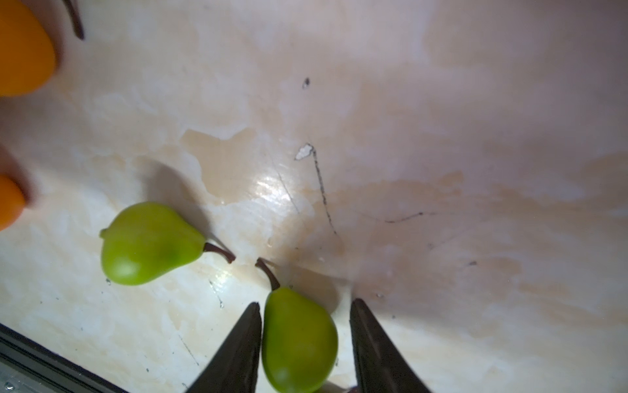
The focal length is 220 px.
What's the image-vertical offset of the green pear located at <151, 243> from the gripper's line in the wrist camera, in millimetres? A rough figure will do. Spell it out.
Up: thirty-four millimetres
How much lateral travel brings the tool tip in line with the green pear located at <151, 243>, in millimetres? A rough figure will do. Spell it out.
Left: fifty-five millimetres
